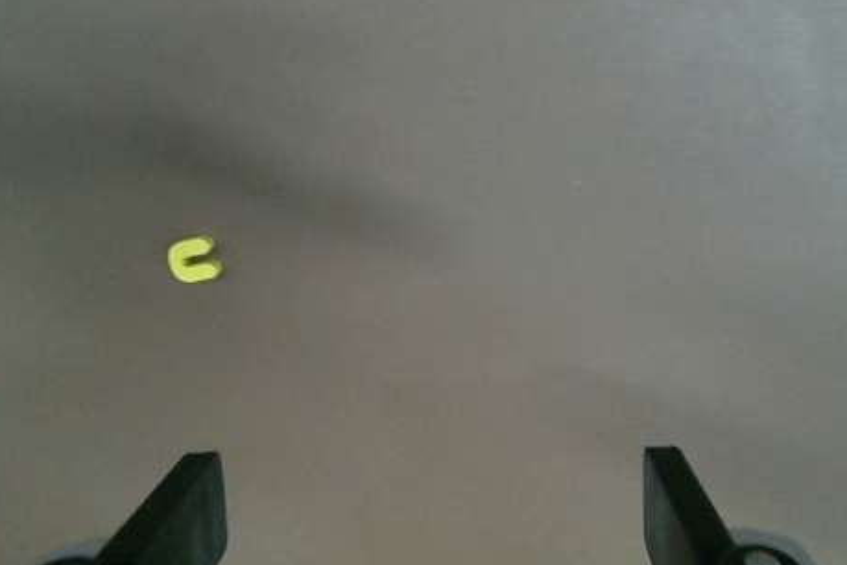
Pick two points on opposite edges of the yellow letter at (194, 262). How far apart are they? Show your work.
True size ~ 2.6 cm
Edge pixels: (189, 237), (199, 284)
Size in the image = sqrt((199 - 189)**2 + (284 - 237)**2) = 48 px
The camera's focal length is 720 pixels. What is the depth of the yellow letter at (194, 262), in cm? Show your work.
Distance = focal length * true size / size in the image = 720 * 2.6 / 48 = 39.0 cm
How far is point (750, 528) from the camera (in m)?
0.426
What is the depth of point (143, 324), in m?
0.404
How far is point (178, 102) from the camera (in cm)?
37.3
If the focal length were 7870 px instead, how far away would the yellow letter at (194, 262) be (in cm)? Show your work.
Distance = focal length * true size / size in the image = 7870 * 2.6 / 48 = 426.3 cm
